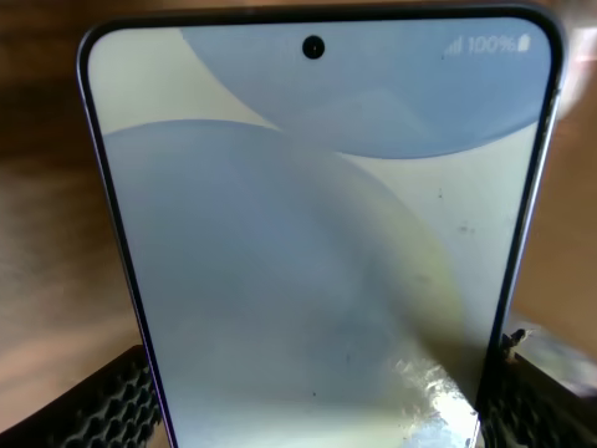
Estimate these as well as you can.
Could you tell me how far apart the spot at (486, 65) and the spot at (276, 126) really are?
33 millimetres
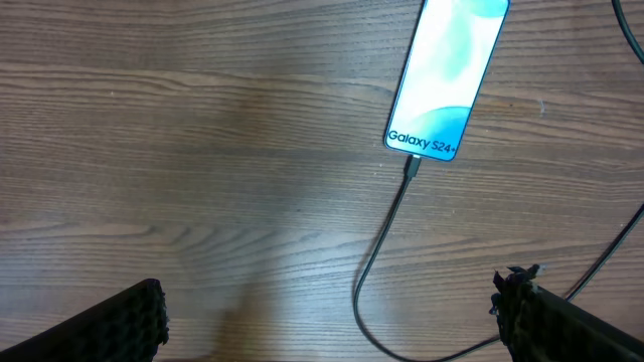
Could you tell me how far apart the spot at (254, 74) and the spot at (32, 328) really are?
409 millimetres
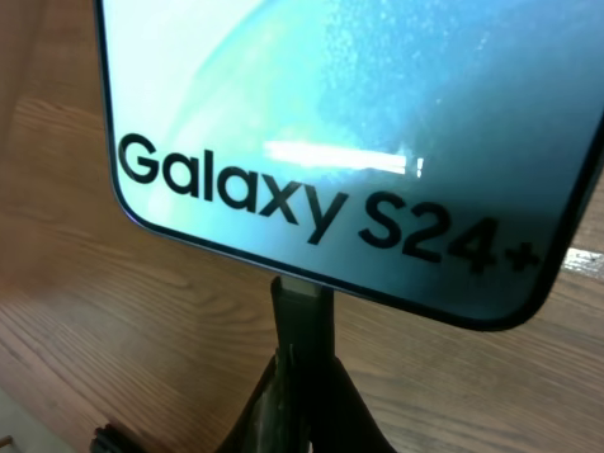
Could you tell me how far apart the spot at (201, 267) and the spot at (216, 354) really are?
99 millimetres
